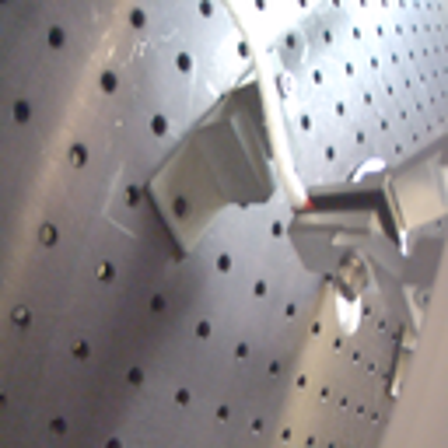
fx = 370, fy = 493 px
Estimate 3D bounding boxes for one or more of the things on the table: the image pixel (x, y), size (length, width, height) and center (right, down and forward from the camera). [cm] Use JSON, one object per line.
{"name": "gray metal bracket", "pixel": [225, 159], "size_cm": [5.4, 3.0, 2.9], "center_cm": [0.0, -1.7, 15.0]}

